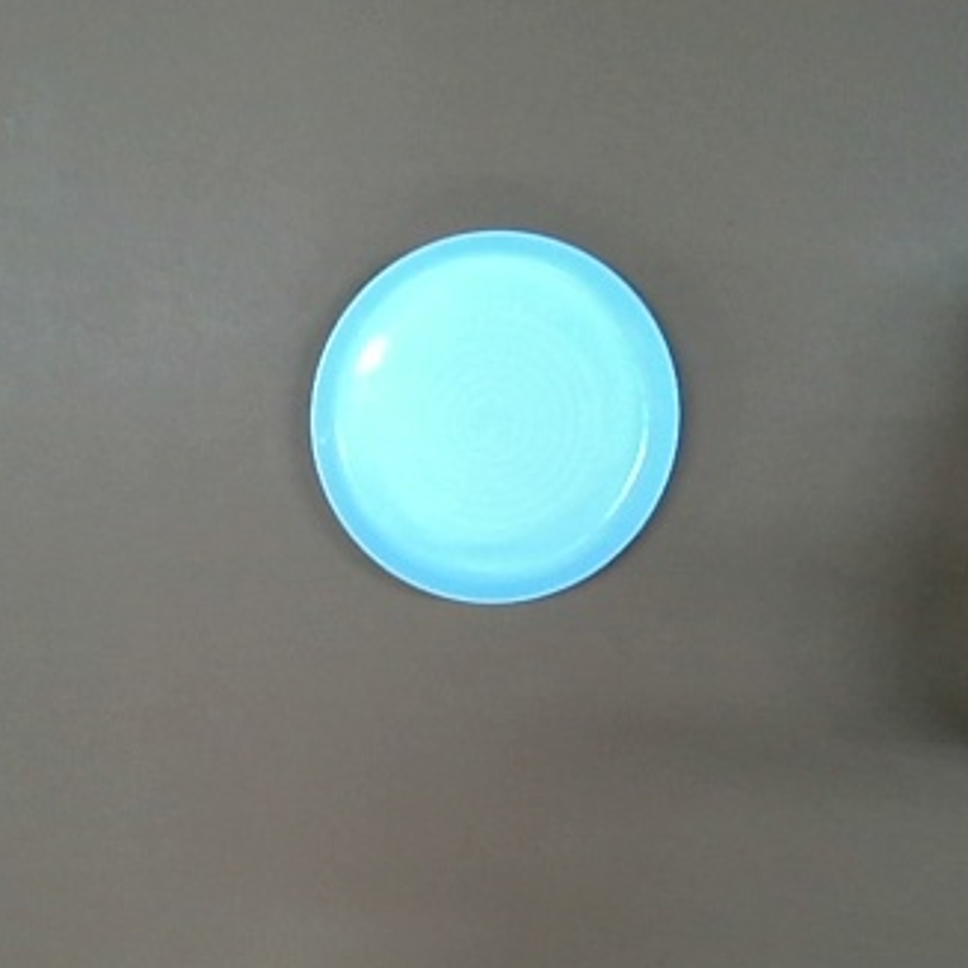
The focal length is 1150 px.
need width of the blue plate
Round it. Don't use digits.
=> Nineteen centimetres
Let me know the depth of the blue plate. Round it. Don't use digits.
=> Fifty-nine centimetres
